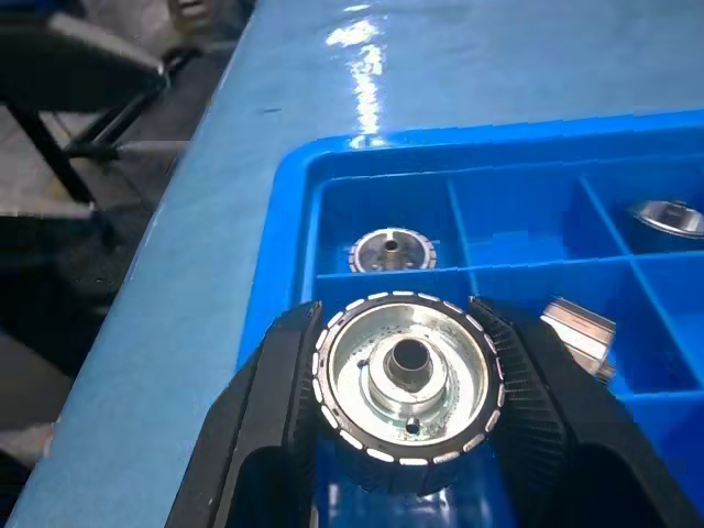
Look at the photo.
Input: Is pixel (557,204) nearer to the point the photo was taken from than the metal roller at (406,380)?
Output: nope
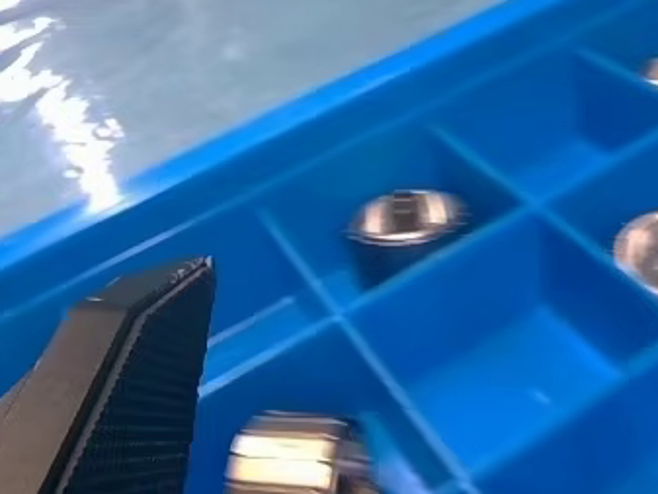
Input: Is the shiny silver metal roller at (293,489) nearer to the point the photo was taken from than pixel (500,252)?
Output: yep
